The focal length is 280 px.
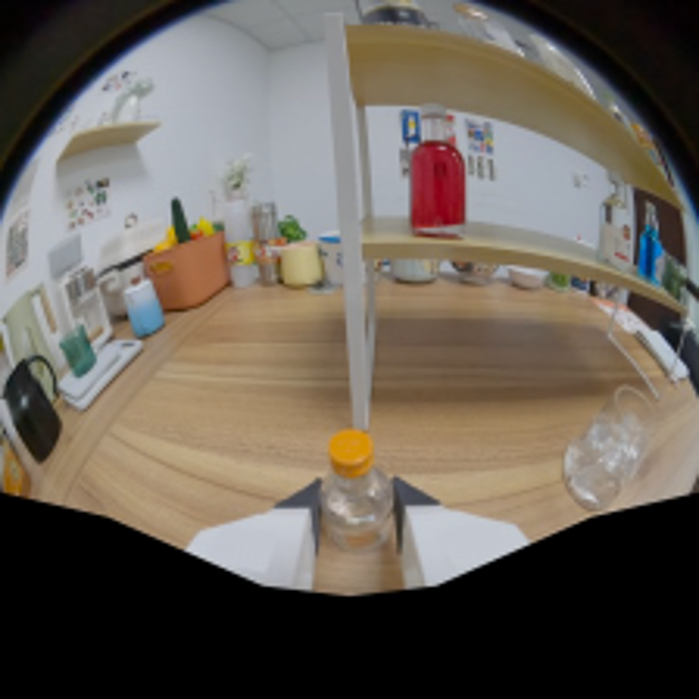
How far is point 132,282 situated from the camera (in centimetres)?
40.8

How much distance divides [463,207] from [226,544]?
21.1 centimetres

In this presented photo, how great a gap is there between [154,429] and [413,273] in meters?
0.53

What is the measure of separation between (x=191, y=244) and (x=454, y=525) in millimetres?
604

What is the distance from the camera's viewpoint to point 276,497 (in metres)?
0.18

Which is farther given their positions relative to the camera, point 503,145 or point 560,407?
point 503,145

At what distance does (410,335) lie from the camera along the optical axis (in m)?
0.37

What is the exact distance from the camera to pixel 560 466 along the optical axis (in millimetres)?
167

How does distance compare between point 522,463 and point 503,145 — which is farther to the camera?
point 503,145

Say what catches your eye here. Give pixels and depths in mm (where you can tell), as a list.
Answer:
- orange cap [351, 450]: 103 mm
- wooden shelf [500, 241]
- orange pot [191, 269]: 494 mm
- pale blue cup [145, 307]: 417 mm
- white upright post [357, 266]: 154 mm
- yellow mug [301, 263]: 549 mm

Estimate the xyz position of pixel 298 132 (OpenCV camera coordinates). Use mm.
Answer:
(-371, -1576, 1452)

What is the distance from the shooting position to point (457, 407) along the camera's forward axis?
0.820 feet

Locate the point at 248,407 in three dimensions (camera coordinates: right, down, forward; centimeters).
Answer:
(-10.6, 5.9, 26.8)

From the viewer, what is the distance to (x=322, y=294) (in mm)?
533

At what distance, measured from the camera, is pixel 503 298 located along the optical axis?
1.598 feet

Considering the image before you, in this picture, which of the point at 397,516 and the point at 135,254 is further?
the point at 135,254

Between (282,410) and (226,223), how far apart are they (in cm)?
51.2

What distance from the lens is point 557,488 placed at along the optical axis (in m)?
0.15
